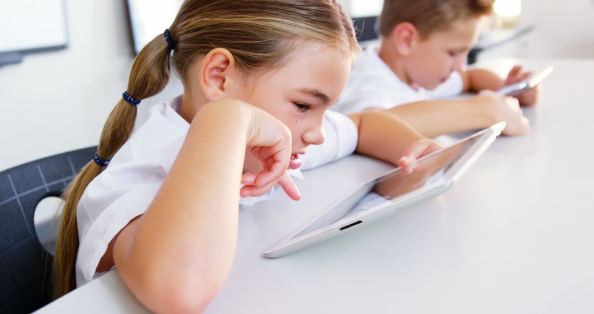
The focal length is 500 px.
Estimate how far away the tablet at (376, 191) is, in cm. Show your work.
Opposite edges: (268, 249), (483, 152)
Actual size: about 27.4 cm
Size in pixels = sqrt((483 - 268)^2 + (249 - 152)^2) = 236 px
Distance from the camera = focal length * actual size / size in pixels = 500 * 27.4 / 236 = 58.1 cm
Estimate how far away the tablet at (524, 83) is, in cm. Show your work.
Opposite edges: (499, 94), (553, 68)
Actual size: about 13.9 cm
Size in pixels = sqrt((553 - 499)^2 + (94 - 68)^2) = 60 px
Distance from the camera = focal length * actual size / size in pixels = 500 * 13.9 / 60 = 115.8 cm
